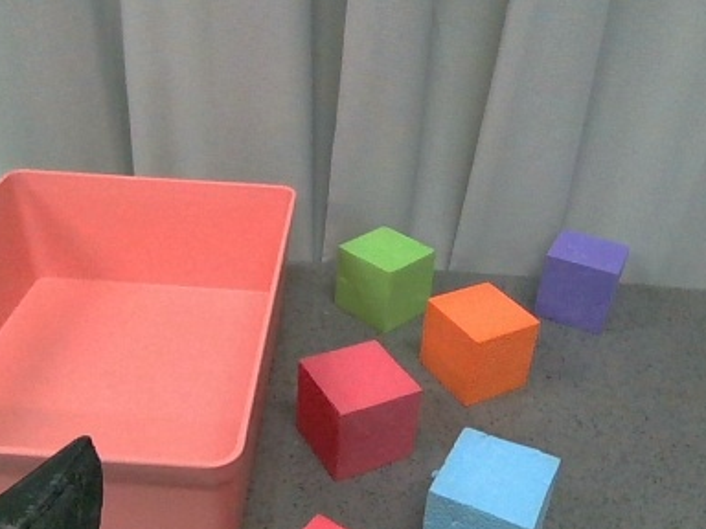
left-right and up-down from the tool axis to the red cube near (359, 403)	Right: 0.5 centimeters, then down: 19.8 centimeters
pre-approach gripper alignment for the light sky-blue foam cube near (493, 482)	Right: 7.7 centimeters, then down: 20.7 centimeters
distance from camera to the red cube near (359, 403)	45.4 centimeters
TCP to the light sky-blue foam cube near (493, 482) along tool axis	22.9 centimeters
